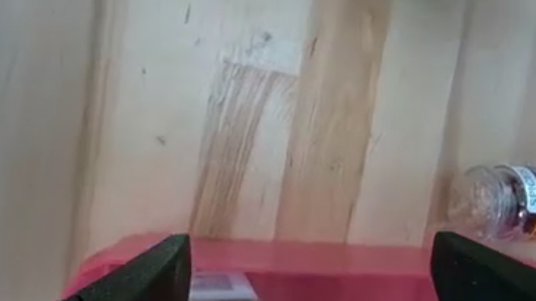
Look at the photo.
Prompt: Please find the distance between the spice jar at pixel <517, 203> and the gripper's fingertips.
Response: That's about 16.7 centimetres.

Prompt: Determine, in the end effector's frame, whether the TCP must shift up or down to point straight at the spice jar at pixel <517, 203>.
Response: It's down in the gripper's frame.

